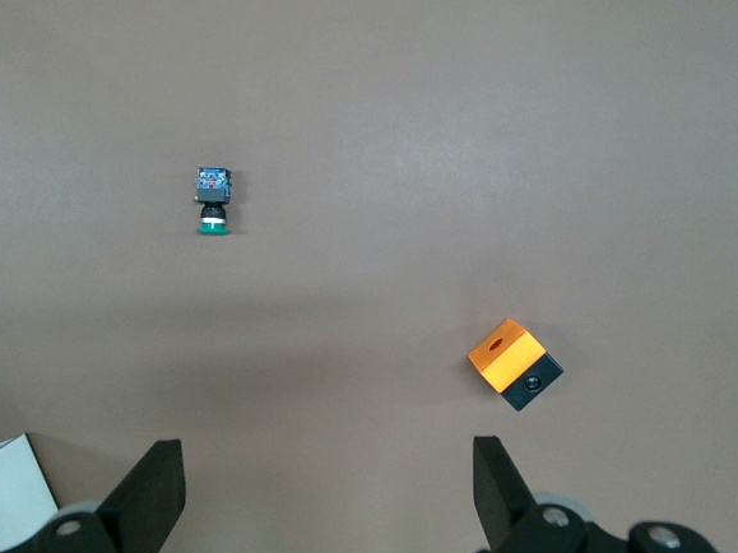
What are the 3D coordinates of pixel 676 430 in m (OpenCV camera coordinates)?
(0.407, 0.203, 0.658)

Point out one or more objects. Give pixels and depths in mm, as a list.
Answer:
- green button (214, 198): 586 mm
- orange block (515, 363): 565 mm

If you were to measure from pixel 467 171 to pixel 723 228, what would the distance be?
1.094 ft

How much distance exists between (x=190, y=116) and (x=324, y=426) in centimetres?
43.2

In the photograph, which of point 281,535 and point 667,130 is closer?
point 667,130

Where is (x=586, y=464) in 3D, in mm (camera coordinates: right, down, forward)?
(291, 251, 664)

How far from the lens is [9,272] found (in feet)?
2.053

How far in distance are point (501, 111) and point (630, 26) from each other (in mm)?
184

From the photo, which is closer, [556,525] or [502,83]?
[556,525]

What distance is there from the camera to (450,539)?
67.9cm

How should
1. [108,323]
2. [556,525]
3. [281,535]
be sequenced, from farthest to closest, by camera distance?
1. [281,535]
2. [108,323]
3. [556,525]

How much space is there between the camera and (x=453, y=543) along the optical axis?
26.76 inches

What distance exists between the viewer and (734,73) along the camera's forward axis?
1.968 ft

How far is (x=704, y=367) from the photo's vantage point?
0.647 m

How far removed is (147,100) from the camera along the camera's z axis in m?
0.601

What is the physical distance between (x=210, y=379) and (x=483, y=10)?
22.68 inches

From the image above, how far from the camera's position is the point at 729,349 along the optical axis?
0.644 m

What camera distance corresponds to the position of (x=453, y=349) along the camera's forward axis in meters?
0.643
